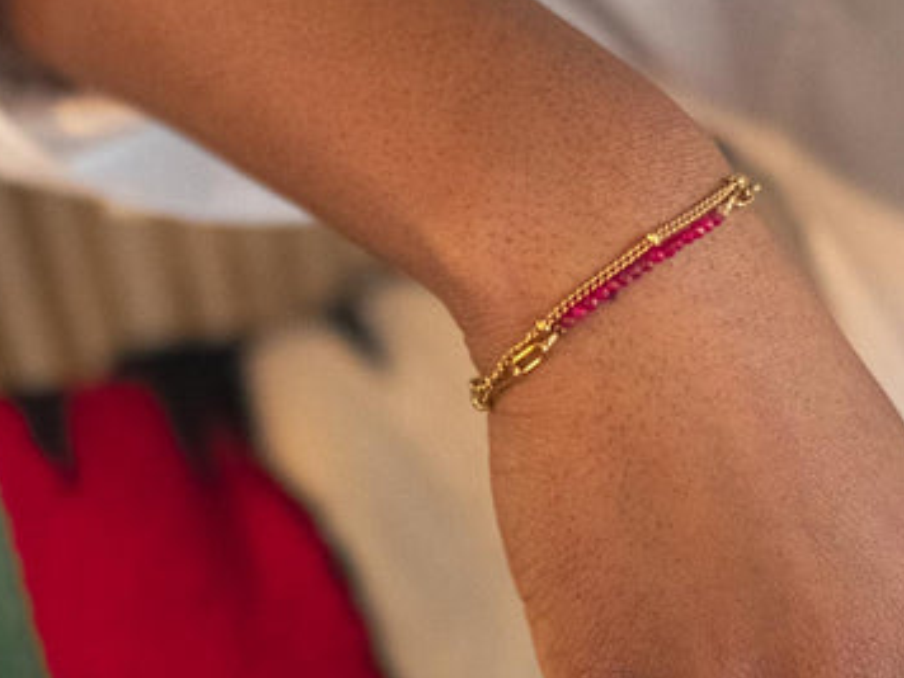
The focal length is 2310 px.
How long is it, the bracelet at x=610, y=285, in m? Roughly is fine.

0.06 meters

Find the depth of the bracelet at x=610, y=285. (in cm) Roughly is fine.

39 centimeters

